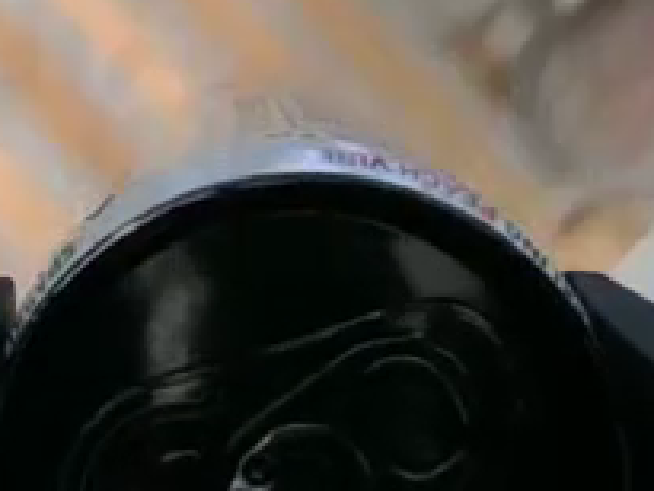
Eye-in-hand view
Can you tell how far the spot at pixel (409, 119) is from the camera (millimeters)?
I'd say 309 mm.

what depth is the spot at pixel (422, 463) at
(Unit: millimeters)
The spot at pixel (422, 463) sits about 87 mm away.

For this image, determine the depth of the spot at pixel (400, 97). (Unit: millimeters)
The depth is 309 mm.

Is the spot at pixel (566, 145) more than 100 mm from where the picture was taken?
Yes.

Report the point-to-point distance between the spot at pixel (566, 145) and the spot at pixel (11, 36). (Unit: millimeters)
Straight line: 155 mm.

